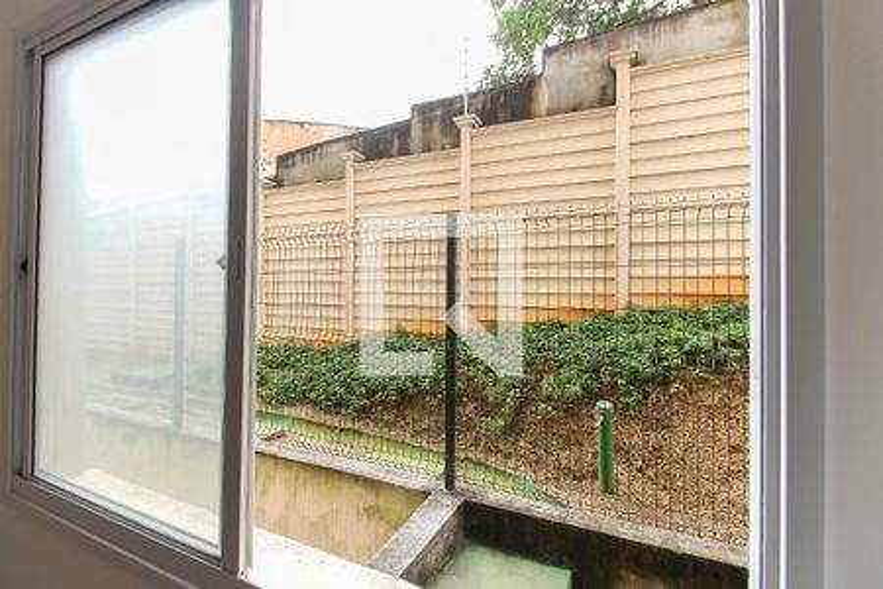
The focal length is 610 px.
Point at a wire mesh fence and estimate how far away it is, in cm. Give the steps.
Pixel: (575, 358)
Opposite edges: (265, 330), (744, 374)
Size in pixels = sqrt((744 - 265)^2 + (374 - 330)^2) = 481 px
Real size ≈ 281.0 cm
Distance = focal length * real size / size in pixels = 610 * 281.0 / 481 = 356.4 cm
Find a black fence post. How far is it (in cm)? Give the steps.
Pixel: (452, 354)
Opposite edges: (450, 489), (452, 213)
Size in pixels = sqrt((452 - 450)^2 + (489 - 213)^2) = 276 px
Real size ≈ 181.6 cm
Distance = focal length * real size / size in pixels = 610 * 181.6 / 276 = 401.4 cm
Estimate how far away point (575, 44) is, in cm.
347.1
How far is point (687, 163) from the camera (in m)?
3.159
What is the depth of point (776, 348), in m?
2.278
